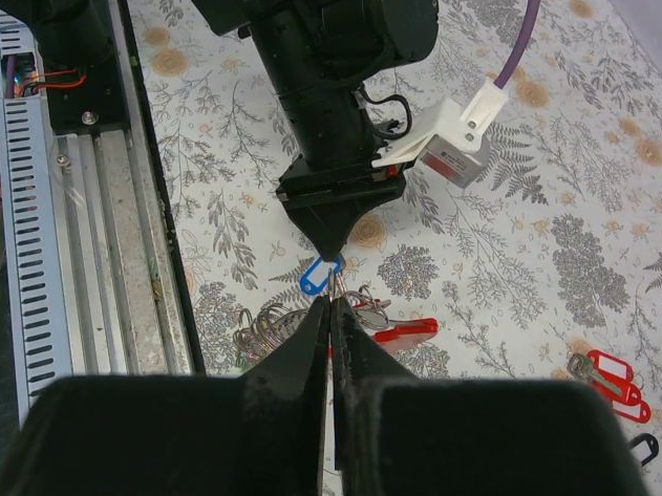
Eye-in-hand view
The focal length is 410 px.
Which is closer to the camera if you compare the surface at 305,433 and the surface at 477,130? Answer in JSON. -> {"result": "surface at 305,433"}
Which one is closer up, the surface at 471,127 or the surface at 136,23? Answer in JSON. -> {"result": "surface at 471,127"}
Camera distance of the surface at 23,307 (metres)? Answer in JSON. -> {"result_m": 0.341}
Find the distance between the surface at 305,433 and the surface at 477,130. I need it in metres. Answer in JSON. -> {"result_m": 0.261}
